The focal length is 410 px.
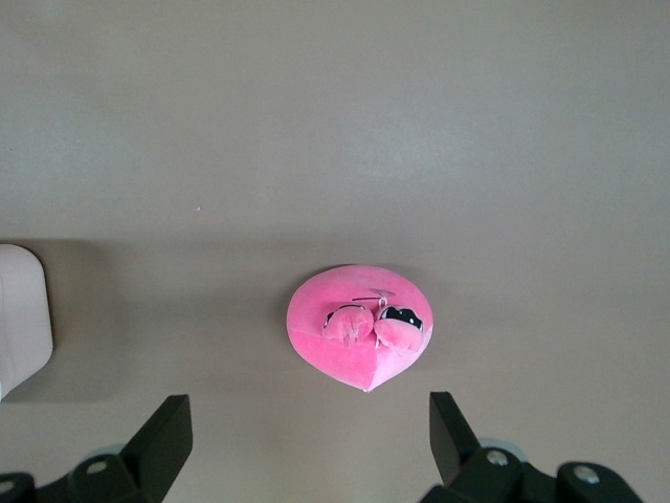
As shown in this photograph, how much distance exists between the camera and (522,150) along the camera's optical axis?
0.566 m

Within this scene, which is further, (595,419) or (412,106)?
(595,419)

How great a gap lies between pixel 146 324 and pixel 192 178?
0.233 meters

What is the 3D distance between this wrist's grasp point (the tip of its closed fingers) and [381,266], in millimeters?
440

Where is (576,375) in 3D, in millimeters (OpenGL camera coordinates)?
(367, -188, -617)

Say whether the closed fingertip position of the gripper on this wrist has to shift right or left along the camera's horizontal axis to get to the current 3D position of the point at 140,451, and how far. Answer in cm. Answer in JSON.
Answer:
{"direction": "left", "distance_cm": 4.8}

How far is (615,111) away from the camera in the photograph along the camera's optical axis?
55.5cm

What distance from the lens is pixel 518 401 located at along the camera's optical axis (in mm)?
626

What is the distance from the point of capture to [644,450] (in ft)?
2.082

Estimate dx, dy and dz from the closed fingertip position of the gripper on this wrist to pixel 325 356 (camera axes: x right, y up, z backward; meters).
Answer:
(-0.004, -0.063, -0.316)

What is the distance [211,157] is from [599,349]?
2.107 feet

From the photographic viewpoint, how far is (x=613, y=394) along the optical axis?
24.45 inches

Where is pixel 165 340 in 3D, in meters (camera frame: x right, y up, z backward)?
(-0.263, -0.133, -0.618)

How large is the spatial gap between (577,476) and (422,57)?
1.827ft

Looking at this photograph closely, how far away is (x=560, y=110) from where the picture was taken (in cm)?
55.6

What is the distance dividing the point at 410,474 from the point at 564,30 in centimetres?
69.0

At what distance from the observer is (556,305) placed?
60.0cm

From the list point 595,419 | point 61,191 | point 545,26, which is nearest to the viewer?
point 545,26

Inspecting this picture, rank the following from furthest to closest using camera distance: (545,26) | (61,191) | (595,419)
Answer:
(595,419), (61,191), (545,26)

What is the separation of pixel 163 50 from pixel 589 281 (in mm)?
691

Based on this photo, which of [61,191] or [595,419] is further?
[595,419]

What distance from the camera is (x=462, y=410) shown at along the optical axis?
0.629 m

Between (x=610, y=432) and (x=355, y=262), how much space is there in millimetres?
486

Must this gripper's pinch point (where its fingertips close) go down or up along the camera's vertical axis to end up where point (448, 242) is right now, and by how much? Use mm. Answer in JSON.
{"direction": "up", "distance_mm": 75}

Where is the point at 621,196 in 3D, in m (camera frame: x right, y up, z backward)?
(0.405, 0.081, -0.573)

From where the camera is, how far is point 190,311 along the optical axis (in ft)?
2.003

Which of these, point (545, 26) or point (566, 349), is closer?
point (545, 26)
